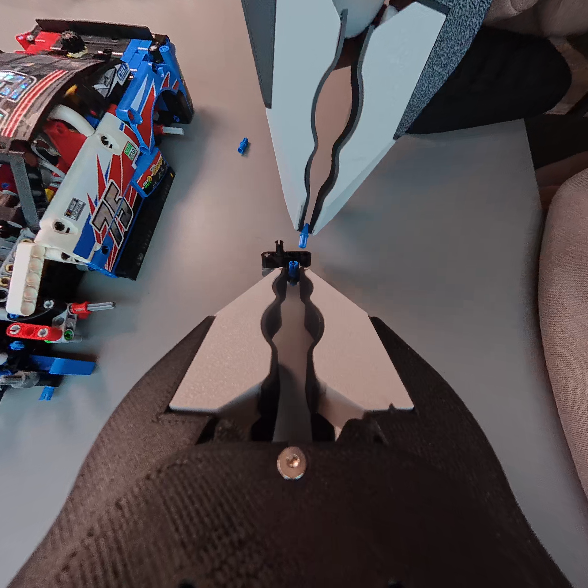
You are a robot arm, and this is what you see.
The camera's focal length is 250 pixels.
### Is the gap between the camera and the grey table located at (x=429, y=254) smaller than 330 mm?
yes

### Along the viewing direction, how far away is the spot at pixel (x=87, y=255)? Use mm. Number only.
146

### camera to the spot at pixel (x=194, y=47) distance pls
Use mm. Number only.
257

### So how far away from us is the loose blue pin located at (x=243, y=145) in this picture? Use mm. Number only.
206

### The black T-shaped Lego beam located at (x=285, y=256) and the beige cushion located at (x=566, y=318): distance? Use mm. Number only.
170

### What's the depth to the beige cushion located at (x=566, y=318)? Use mm. Number only.
145

### What distance separates the spot at pixel (x=363, y=199) from the camera? Use mm. Number only.
194

